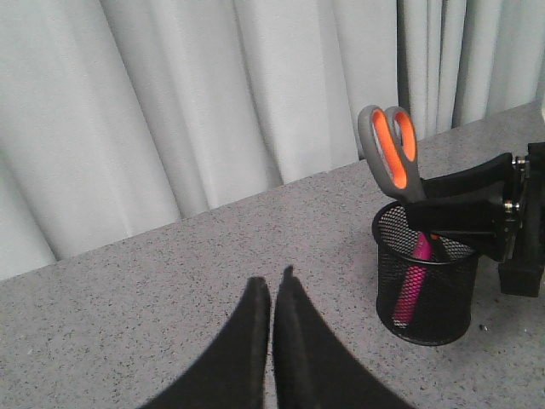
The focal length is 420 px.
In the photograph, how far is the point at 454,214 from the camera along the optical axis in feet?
0.982

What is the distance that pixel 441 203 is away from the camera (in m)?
0.305

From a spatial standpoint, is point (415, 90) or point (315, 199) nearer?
point (315, 199)

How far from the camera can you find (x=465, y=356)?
34.6 centimetres

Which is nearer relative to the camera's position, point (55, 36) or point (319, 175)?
point (55, 36)

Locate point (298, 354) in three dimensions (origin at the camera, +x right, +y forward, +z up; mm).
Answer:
(5, 75, -30)

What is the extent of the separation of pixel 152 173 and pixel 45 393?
249mm

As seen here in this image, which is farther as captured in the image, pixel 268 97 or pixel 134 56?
pixel 268 97

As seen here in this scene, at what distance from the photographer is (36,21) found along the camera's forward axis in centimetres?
40.6

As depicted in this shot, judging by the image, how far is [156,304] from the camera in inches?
17.18

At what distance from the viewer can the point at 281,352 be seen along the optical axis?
0.091 m

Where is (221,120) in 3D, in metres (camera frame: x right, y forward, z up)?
(-0.063, 0.520, 0.083)

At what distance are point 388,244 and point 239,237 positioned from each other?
0.212 m

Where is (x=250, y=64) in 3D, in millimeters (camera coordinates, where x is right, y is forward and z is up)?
(-28, 537, 157)

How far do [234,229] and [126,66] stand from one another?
22.7cm

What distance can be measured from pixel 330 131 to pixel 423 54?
18.1cm

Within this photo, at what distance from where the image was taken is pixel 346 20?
572mm

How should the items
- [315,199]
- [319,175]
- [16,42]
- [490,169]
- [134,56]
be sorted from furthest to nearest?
[319,175], [315,199], [134,56], [16,42], [490,169]

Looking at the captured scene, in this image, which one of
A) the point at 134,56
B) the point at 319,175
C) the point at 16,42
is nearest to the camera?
the point at 16,42

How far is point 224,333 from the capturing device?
82 millimetres

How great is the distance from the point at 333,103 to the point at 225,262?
0.262 m

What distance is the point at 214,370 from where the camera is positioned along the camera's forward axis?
0.069 m
